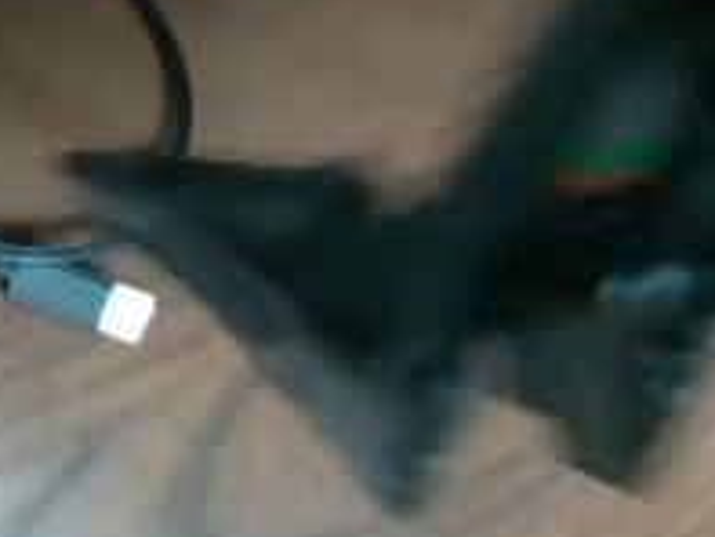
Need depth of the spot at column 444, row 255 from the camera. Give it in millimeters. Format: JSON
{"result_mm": 152}
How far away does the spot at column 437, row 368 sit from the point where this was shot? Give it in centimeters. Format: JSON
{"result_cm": 16.5}
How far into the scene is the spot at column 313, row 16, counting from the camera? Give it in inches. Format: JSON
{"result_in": 14.2}
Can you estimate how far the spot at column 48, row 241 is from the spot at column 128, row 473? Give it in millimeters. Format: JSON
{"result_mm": 68}
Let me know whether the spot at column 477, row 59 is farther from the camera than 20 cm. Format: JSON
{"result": true}
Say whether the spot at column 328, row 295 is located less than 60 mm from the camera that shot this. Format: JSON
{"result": false}
